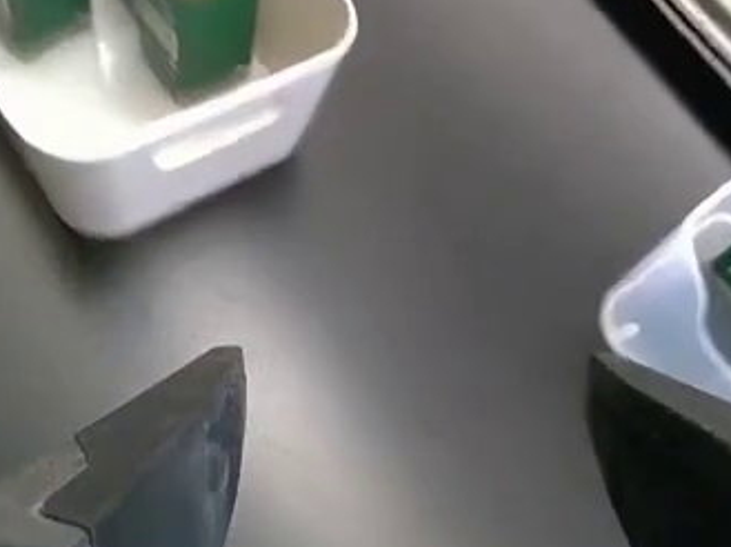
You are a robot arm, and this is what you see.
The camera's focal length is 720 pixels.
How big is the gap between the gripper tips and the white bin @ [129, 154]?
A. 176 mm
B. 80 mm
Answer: A.
